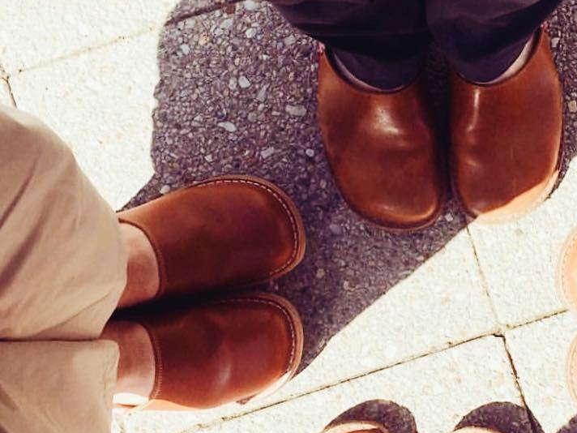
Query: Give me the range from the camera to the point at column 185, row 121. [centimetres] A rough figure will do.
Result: The point at column 185, row 121 has a depth from the camera of 108 centimetres.
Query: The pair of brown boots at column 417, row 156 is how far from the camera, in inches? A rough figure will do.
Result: Along the camera's viewing axis, the pair of brown boots at column 417, row 156 is 41 inches out.
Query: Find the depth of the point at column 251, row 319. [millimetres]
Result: The point at column 251, row 319 appears at a camera distance of 1031 millimetres.
